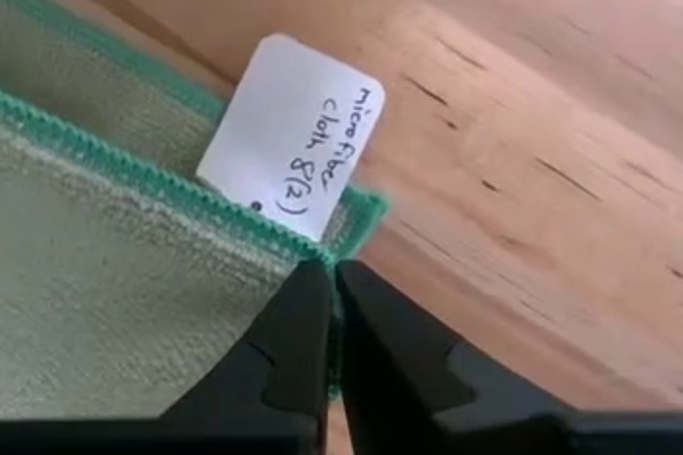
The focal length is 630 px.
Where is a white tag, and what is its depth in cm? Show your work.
Location: (292, 139)
Opposite edges: (255, 211), (331, 55)
Apparent size = sqrt((331 - 255)^2 + (211 - 55)^2) = 174 px
Actual size ≈ 4.6 cm
Depth = focal length * actual size / apparent size = 630 * 4.6 / 174 = 16.7 cm
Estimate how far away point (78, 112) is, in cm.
16.3
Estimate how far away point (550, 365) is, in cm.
17.0
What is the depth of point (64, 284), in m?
0.161
